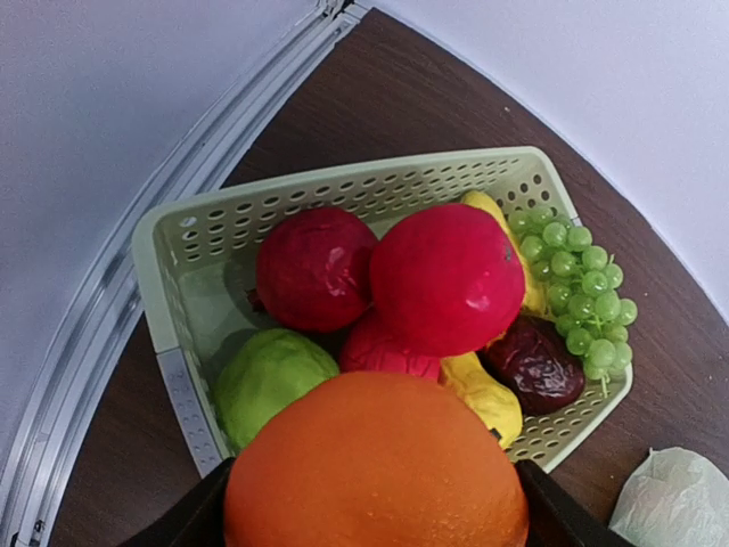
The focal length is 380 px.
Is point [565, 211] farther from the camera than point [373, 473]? yes
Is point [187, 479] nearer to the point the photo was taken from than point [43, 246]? no
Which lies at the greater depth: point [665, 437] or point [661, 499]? point [665, 437]
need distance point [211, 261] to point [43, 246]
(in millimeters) approximately 109 mm
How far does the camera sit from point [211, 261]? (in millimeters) approximately 227 mm
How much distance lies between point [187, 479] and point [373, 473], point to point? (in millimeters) approximately 194 mm
